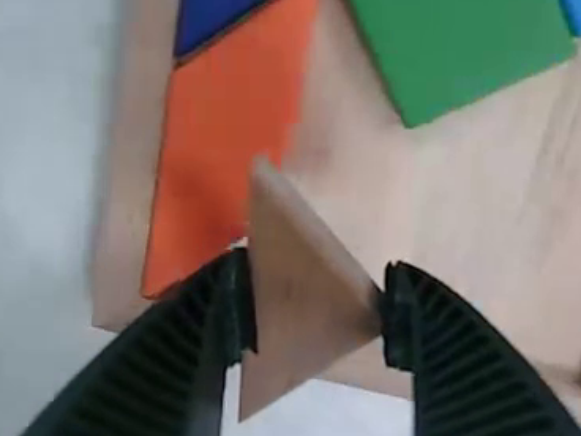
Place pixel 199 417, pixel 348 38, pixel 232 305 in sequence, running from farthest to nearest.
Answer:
pixel 348 38, pixel 232 305, pixel 199 417

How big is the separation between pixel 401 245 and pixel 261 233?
39mm

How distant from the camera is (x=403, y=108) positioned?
0.455ft

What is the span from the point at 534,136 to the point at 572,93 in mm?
11

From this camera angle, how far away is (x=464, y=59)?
134 mm

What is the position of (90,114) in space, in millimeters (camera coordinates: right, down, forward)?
(-42, -22, 155)

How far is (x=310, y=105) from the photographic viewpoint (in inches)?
5.74

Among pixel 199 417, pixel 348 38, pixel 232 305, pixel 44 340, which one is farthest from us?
pixel 44 340

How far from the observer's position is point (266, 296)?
0.13m

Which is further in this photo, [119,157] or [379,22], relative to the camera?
[119,157]

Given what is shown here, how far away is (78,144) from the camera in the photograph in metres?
0.16

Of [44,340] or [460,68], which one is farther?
[44,340]

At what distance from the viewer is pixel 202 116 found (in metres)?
0.15

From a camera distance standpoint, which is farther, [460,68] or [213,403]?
[460,68]

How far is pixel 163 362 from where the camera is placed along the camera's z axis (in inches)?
4.12

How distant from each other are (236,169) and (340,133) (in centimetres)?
2.3

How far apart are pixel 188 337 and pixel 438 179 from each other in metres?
0.07

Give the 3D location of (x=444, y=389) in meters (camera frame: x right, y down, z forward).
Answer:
(0.021, 0.024, 0.098)

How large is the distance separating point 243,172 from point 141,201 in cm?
2.5

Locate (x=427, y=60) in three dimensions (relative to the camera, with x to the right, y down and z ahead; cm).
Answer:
(2.6, -3.0, 13.5)

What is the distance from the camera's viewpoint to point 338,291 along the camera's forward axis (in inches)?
4.93

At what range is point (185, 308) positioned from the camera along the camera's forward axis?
0.381 feet
